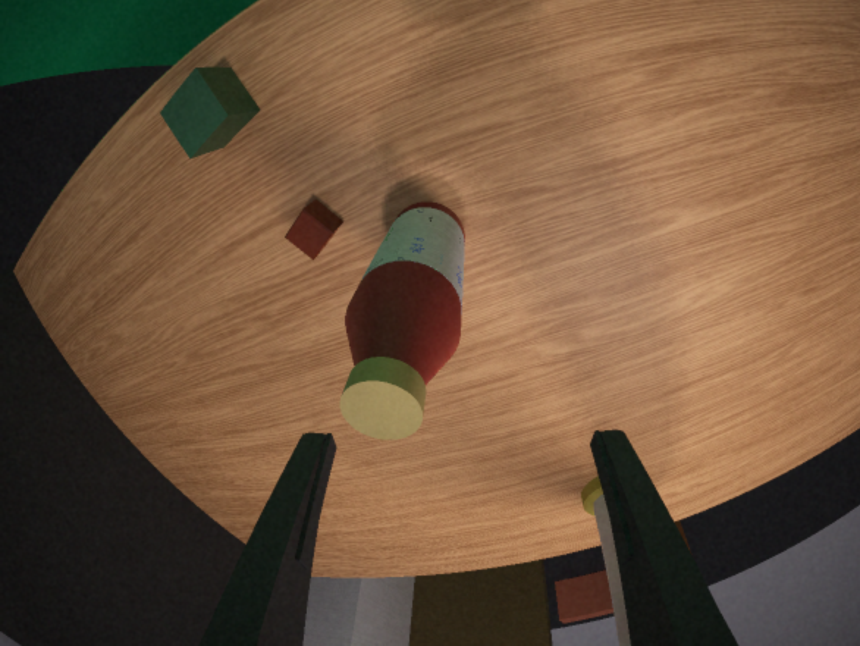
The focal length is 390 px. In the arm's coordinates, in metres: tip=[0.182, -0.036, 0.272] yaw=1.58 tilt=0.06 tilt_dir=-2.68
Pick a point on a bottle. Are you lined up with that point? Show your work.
Bottle: at (404, 320)
Spot straight below the gripper: (468, 206)
Offset right in the picture ≈ -0.024 m
Offset up in the picture ≈ -0.005 m
Picture right, in the arm's axes = (cos(yaw), sin(yaw)) = (cos(1.58), sin(1.58)) = (-0.009, 1.000)
Picture up, in the arm's axes = (-sin(yaw), cos(yaw)) = (-1.000, -0.009)
Move = offset right * picture right + offset up * picture up = -0.024 * (-0.009, 1.000) + (-0.005) * (-1.000, -0.009) = (0.005, -0.024) m
Goal = tip + move = (0.182, -0.036) + (0.005, -0.024) = (0.187, -0.060) m
Distance to move = sqrt(0.005^2 + (-0.024)^2) = 0.025 m
Lined up (within 0.02 m)? 0.025 >= 0.02, so no
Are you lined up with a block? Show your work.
Block: at (313, 229)
Spot straight below the gripper: (468, 206)
Offset right in the picture ≈ -0.105 m
Offset up in the picture ≈ -0.005 m
Picture right, in the arm's axes = (cos(yaw), sin(yaw)) = (cos(1.58), sin(1.58)) = (-0.009, 1.000)
Picture up, in the arm's axes = (-sin(yaw), cos(yaw)) = (-1.000, -0.009)
Move = offset right * picture right + offset up * picture up = -0.105 * (-0.009, 1.000) + (-0.005) * (-1.000, -0.009) = (0.006, -0.105) m
Goal = tip + move = (0.182, -0.036) + (0.006, -0.105) = (0.188, -0.141) m
Distance to move = sqrt(0.006^2 + (-0.105)^2) = 0.105 m
Lined up (within 0.02 m)? 0.105 >= 0.02, so no
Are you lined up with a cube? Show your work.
Cube: at (209, 110)
Spot straight below the gripper: (468, 206)
Offset right in the picture ≈ -0.164 m
Offset up in the picture ≈ 0.087 m
Picture right, in the arm's axes = (cos(yaw), sin(yaw)) = (cos(1.58), sin(1.58)) = (-0.009, 1.000)
Picture up, in the arm's axes = (-sin(yaw), cos(yaw)) = (-1.000, -0.009)
Move = offset right * picture right + offset up * picture up = -0.164 * (-0.009, 1.000) + 0.087 * (-1.000, -0.009) = (-0.086, -0.165) m
Goal = tip + move = (0.182, -0.036) + (-0.086, -0.165) = (0.096, -0.201) m
Distance to move = sqrt((-0.086)^2 + (-0.165)^2) = 0.186 m
Lined up (within 0.02 m)? 0.186 >= 0.02, so no
